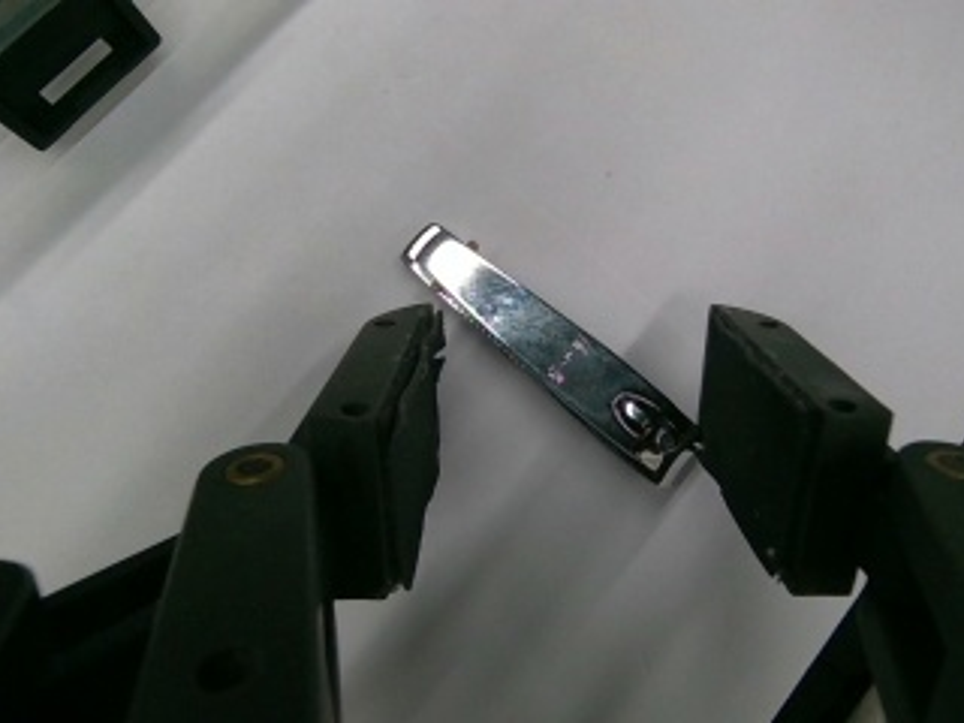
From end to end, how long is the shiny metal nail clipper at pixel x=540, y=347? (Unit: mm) close to 56 mm
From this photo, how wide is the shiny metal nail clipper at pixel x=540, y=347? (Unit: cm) I'd estimate 1.1 cm.
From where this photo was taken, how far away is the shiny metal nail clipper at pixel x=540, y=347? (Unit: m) Somewhere near 0.105 m.
